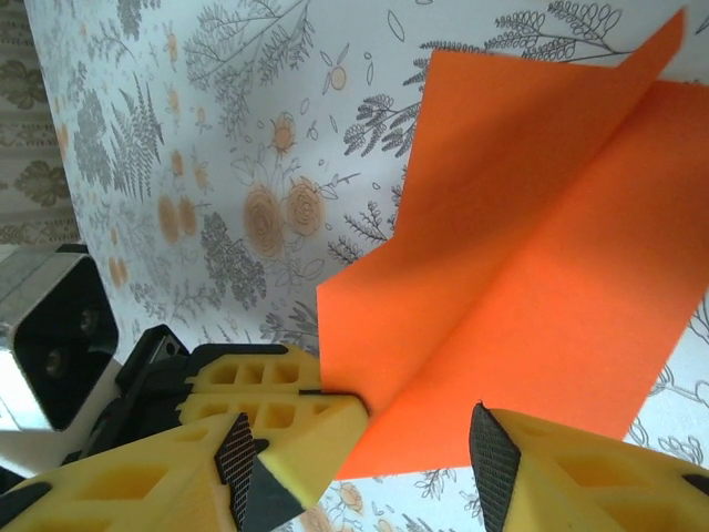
- The orange paper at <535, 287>: how do the jaws need to move on all three axes to get there?
a: right by 5 centimetres; up by 1 centimetre; forward by 5 centimetres b: left by 5 centimetres; up by 1 centimetre; forward by 5 centimetres
- a
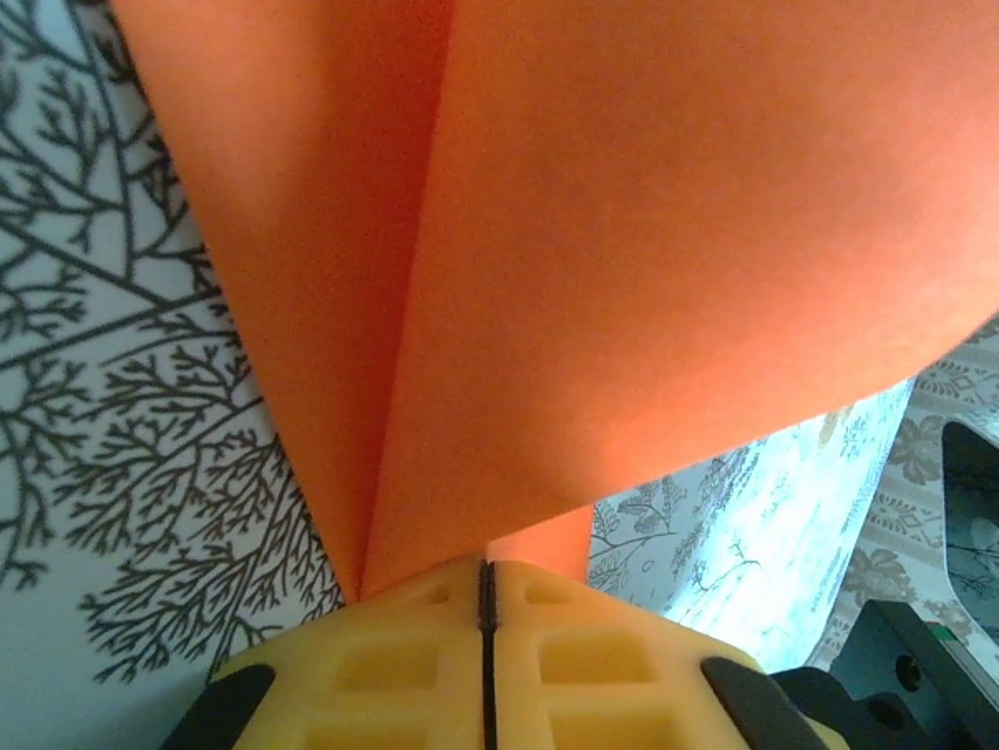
- The orange paper at <706, 221>: how do the jaws need to move on all three axes to get there?
a: left by 2 centimetres; up by 6 centimetres; back by 1 centimetre b: right by 2 centimetres; down by 6 centimetres; back by 1 centimetre c: left by 2 centimetres; down by 6 centimetres; back by 1 centimetre d: right by 2 centimetres; up by 6 centimetres; back by 1 centimetre
- d
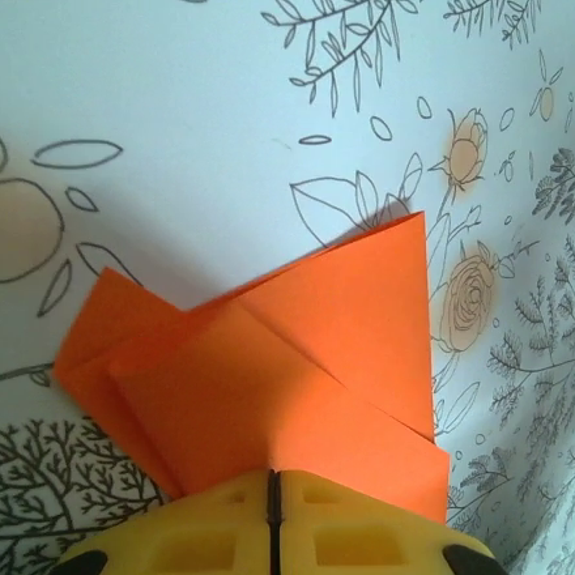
- The paper at <294, 371>: how do the jaws need to move on all three axes to get there?
a: right by 0 centimetres; down by 2 centimetres; forward by 1 centimetre b: right by 0 centimetres; up by 2 centimetres; forward by 1 centimetre
- b
